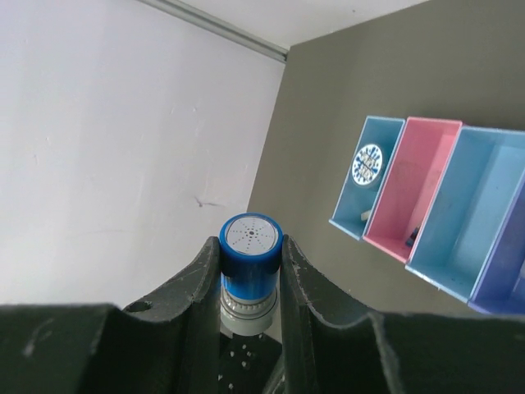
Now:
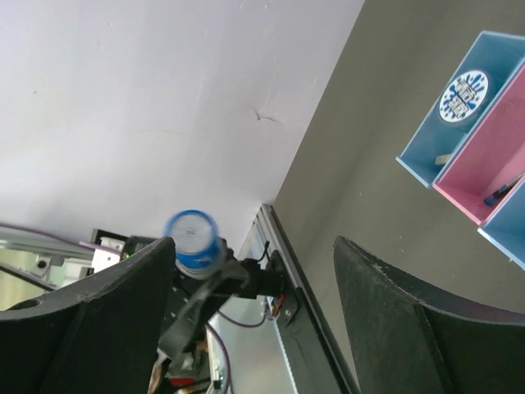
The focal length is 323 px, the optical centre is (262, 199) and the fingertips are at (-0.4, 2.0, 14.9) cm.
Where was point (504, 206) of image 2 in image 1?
[419, 242]
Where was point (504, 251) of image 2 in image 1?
[431, 282]
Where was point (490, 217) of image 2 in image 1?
[411, 254]
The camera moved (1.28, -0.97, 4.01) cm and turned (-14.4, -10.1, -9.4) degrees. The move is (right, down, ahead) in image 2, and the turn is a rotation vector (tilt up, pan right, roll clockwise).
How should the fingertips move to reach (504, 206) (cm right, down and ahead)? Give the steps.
Match in image 1: (419, 242)
Lens distortion: small, but the parallax is too slight for a reliable depth
Depth by eye ~ 29.1 cm
Right of the camera ~ 22.2 cm
Down from the camera ~ 0.6 cm
From the fingertips = (right, down, depth) - fingertips = (22.2, 0.6, 29.1) - (-0.4, 2.0, 14.9) = (22.6, -1.4, 14.2) cm
Between the fingers? no
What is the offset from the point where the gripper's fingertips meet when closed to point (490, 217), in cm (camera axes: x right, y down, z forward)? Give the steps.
Match in image 1: (411, 254)
Lens distortion: small, but the parallax is too slight for a reliable depth
Depth by eye ~ 29.8 cm
Right of the camera ~ 21.4 cm
Down from the camera ~ 1.6 cm
From the fingertips = (right, down, depth) - fingertips = (21.4, 1.6, 29.8) - (-0.4, 2.0, 14.9) = (21.8, -0.4, 14.9) cm
Between the fingers? no
